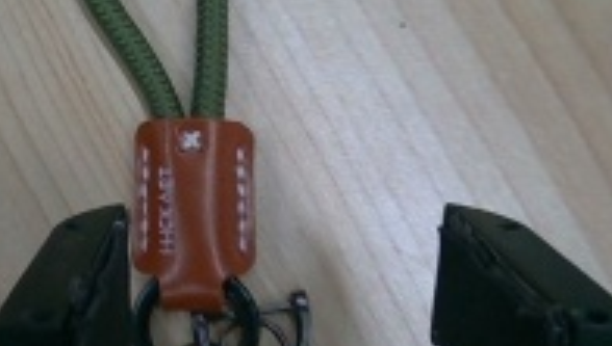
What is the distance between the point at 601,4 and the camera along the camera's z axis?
0.16 meters

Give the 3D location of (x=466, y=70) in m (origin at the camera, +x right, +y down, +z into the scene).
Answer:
(0.035, -0.023, 0.159)

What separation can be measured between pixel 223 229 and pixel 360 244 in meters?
0.03

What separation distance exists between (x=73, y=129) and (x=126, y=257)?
0.07 metres

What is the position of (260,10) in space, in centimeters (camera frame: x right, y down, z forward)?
(-1.1, -3.7, 15.6)

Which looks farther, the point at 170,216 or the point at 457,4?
the point at 457,4

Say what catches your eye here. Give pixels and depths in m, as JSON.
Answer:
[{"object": "keychain", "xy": [192, 219], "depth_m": 0.136}]

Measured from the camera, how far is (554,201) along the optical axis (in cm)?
15.7

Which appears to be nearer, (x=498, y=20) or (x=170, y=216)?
(x=170, y=216)

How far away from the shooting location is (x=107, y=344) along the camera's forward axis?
0.08m

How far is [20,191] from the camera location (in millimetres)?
145

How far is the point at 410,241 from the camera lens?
0.500 feet

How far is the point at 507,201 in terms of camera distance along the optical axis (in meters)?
0.16

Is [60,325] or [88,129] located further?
[88,129]

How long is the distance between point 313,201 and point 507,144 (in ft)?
0.15

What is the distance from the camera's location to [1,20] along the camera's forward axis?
0.15 metres

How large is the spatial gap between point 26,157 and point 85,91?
0.02 m

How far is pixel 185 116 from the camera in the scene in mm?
150
